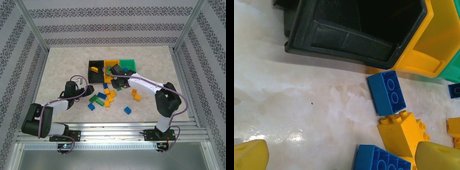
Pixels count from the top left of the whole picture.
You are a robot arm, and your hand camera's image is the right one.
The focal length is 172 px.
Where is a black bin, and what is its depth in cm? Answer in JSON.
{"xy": [334, 37], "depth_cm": 13.1}
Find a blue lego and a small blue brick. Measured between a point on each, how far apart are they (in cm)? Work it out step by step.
Blue lego: at (387, 92), depth ≈ 18.7 cm
Small blue brick: at (459, 89), depth ≈ 36.7 cm
Offset in the image plane ≈ 20.8 cm
Depth offset = 36.7 − 18.7 = 18.0 cm
Distance = √(offset in the image plane² + depth offset²) = √(20.8² + 18.0²) = 27.5 cm
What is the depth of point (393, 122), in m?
0.191
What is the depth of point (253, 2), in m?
0.137
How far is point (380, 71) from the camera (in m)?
0.224
